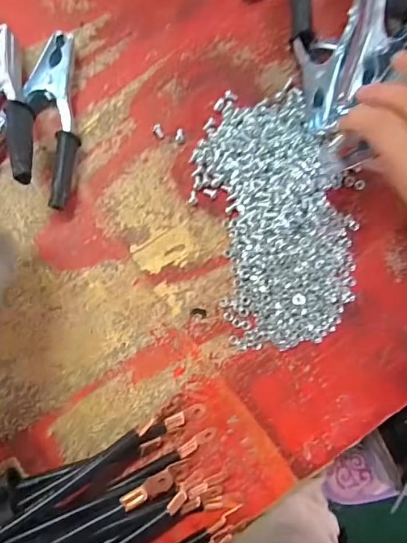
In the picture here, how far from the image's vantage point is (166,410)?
32.0cm

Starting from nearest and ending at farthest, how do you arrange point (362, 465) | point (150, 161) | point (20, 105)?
point (20, 105) < point (150, 161) < point (362, 465)

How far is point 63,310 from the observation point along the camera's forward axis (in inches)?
12.39

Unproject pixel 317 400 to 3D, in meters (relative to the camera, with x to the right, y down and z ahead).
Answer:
(0.095, 0.111, 0.346)

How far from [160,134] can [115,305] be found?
154 mm

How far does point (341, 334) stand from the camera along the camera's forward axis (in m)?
0.356

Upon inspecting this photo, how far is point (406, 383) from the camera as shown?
0.363 metres

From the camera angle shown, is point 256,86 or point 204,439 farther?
point 256,86

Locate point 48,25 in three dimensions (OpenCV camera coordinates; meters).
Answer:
(-0.140, -0.218, 0.348)

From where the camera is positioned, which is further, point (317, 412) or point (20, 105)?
point (317, 412)

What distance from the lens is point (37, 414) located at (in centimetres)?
30.1

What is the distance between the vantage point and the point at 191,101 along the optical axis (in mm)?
362

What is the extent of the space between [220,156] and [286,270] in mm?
113

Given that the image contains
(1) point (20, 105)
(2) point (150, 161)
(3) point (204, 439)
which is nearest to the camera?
(1) point (20, 105)

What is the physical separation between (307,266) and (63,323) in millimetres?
211

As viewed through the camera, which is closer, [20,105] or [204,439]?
[20,105]

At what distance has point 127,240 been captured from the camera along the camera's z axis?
13.14 inches

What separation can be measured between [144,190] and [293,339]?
0.592 ft

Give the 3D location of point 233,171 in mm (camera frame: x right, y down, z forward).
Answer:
(23, -85, 350)

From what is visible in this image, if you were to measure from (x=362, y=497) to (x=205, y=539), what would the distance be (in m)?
0.466

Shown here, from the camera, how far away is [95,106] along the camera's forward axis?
0.344 m

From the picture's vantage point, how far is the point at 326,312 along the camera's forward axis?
0.351m

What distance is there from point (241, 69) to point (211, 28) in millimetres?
49
